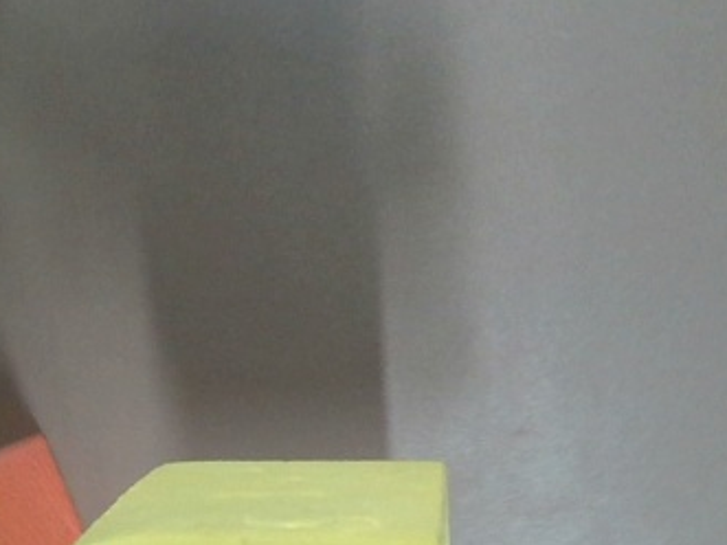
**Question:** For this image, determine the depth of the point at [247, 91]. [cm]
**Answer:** I'd say 27.3 cm.

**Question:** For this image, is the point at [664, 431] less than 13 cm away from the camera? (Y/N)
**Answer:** N

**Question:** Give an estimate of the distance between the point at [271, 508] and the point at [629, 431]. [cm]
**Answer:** 16.8 cm or so.

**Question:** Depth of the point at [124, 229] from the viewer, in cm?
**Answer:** Roughly 27.5 cm.

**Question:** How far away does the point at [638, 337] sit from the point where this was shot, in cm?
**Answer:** Somewhere near 27.1 cm.

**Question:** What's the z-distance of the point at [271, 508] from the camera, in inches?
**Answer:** It's roughly 5.4 in from the lens.

